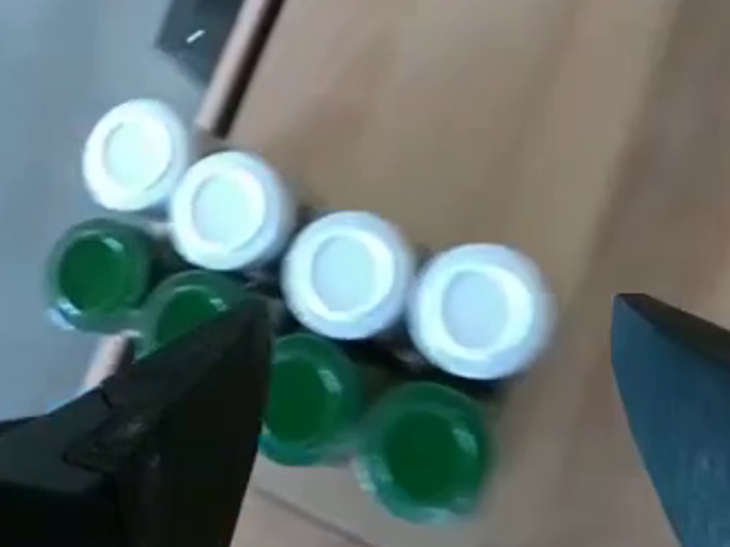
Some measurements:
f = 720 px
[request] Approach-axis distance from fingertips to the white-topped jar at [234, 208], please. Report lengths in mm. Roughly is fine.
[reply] 147
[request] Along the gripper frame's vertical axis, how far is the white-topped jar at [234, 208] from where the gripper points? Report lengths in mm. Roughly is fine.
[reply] down by 35
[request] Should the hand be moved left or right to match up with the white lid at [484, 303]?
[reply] right
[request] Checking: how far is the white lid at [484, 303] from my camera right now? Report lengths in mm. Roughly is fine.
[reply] 234
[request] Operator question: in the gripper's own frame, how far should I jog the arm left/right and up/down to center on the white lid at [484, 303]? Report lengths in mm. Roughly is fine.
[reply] right by 27, down by 56
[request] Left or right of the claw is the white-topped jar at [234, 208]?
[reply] left
